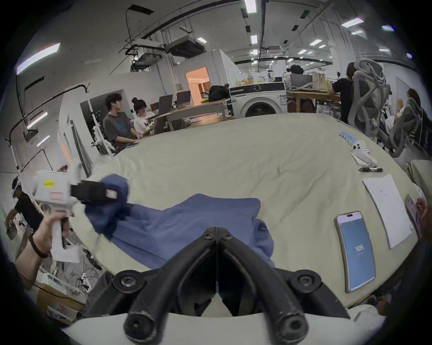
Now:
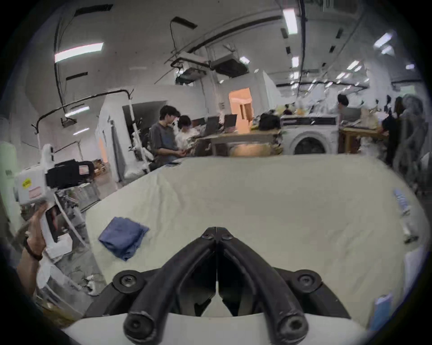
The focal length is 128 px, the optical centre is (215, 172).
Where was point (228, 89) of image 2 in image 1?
[185, 70]
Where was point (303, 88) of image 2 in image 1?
[263, 64]
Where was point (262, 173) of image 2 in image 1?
[208, 134]
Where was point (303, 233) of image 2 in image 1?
[234, 164]
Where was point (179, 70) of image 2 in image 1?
[134, 57]
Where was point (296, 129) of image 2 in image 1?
[245, 97]
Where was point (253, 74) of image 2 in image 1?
[209, 53]
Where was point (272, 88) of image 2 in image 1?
[230, 65]
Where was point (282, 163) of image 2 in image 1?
[228, 125]
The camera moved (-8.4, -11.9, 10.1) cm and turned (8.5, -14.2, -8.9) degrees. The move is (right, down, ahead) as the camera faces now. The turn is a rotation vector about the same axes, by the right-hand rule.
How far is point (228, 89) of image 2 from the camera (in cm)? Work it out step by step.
Match in image 1: (185, 70)
Lens distortion: too large to triangulate
Depth by eye ~ 511.1 cm
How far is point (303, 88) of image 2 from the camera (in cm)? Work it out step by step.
Match in image 1: (263, 64)
Lens distortion: too large to triangulate
Depth by eye ~ 438.7 cm
